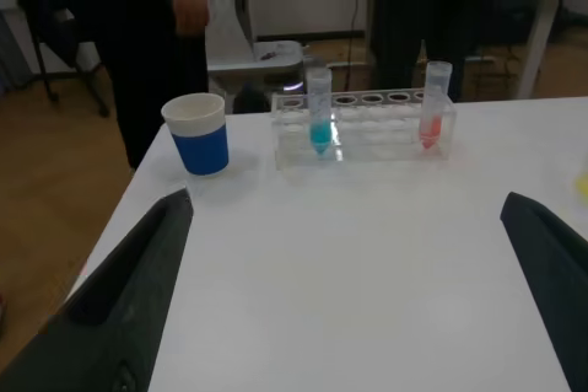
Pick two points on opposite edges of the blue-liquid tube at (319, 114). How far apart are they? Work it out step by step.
Real size: about 11.0 cm
Edge pixels: (319, 68), (319, 154)
Size in the image = 154 - 68 = 86 px
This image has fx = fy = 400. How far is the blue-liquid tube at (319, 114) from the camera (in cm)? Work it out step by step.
Depth = focal length * real size / size in the image = 400 * 11.0 / 86 = 51.2 cm
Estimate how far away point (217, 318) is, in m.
0.362
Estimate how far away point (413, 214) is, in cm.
46.0
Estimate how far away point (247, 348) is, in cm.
33.8
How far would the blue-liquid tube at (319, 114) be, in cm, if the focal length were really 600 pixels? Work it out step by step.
Depth = focal length * real size / size in the image = 600 * 11.0 / 86 = 76.7 cm
